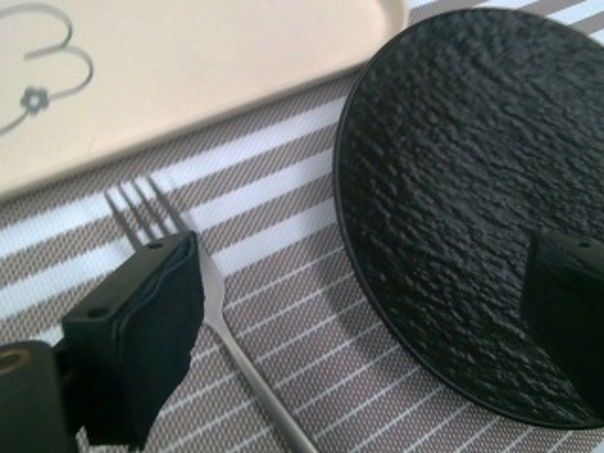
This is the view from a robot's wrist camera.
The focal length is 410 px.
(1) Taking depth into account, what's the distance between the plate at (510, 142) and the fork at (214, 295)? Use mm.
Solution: 168 mm
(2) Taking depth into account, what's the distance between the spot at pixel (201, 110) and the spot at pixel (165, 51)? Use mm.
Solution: 35 mm
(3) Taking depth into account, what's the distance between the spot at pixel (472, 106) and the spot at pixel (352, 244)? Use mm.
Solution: 107 mm
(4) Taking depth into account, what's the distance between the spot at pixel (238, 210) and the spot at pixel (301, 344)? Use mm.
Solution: 65 mm
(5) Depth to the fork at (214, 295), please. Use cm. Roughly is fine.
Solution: 18 cm
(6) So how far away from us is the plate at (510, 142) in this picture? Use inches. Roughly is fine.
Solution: 8 in
